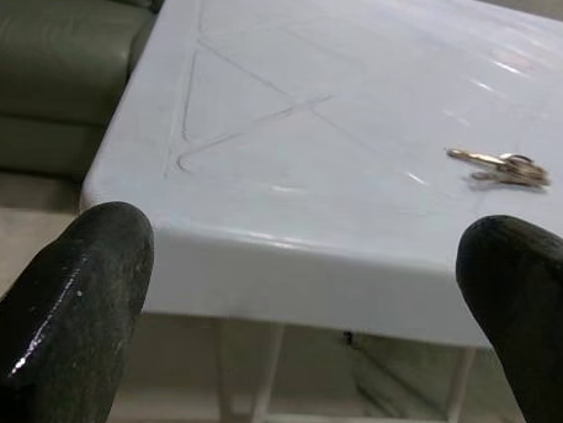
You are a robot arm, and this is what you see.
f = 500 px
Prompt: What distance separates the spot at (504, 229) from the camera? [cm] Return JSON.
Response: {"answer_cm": 9.2}

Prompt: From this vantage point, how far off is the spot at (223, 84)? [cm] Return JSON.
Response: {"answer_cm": 29.4}

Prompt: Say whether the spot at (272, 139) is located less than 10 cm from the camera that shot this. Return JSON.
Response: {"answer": false}

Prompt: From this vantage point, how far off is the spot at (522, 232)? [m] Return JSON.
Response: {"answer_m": 0.088}

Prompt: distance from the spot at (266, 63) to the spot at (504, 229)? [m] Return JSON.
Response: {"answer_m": 0.278}

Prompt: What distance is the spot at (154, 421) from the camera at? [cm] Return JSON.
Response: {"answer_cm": 89.0}

